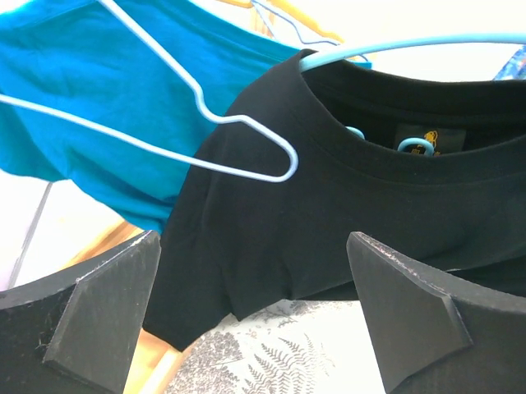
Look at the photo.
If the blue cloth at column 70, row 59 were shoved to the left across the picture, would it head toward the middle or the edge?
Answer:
the edge
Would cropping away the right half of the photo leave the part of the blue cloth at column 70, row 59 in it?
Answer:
yes
